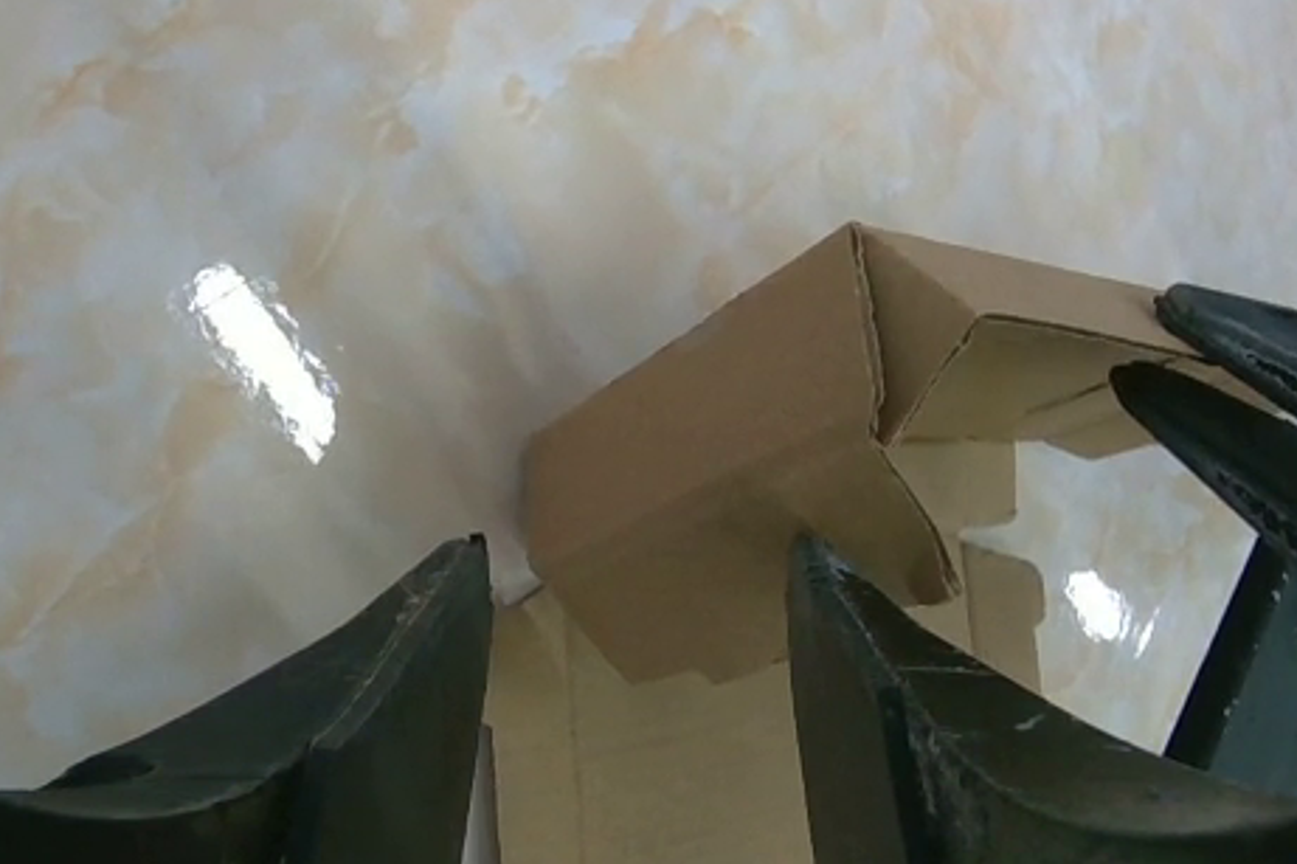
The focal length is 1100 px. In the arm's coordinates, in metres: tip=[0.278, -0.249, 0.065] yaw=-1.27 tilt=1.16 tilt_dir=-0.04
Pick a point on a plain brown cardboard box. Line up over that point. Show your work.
Plain brown cardboard box: pixel (848, 403)
Spot straight below the gripper: (456, 580)
Offset right in the picture ≈ 0.010 m
Offset up in the picture ≈ 0.019 m
Picture right, in the arm's axes = (cos(yaw), sin(yaw)) = (cos(-1.27), sin(-1.27)) = (0.296, -0.955)
Picture up, in the arm's axes = (-sin(yaw), cos(yaw)) = (0.955, 0.296)
Move = offset right × picture right + offset up × picture up = 0.010 × (0.296, -0.955) + 0.019 × (0.955, 0.296) = (0.021, -0.004) m
New position = tip + move = (0.278, -0.249) + (0.021, -0.004) = (0.299, -0.253) m
Length of the move = √(0.021² + (-0.004)²) = 0.021 m
Lined up before the move (within 0.02 m)? 0.021 ≥ 0.02, so no
